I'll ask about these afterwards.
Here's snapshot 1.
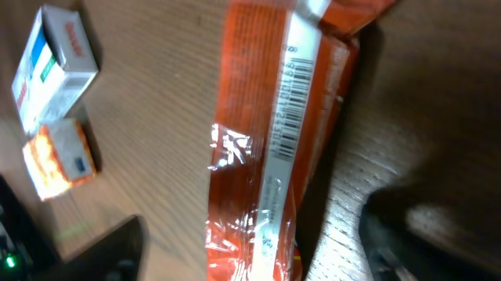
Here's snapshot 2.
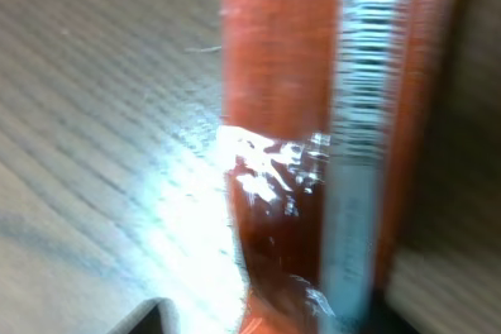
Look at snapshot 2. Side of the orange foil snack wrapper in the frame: right.
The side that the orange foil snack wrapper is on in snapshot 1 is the left.
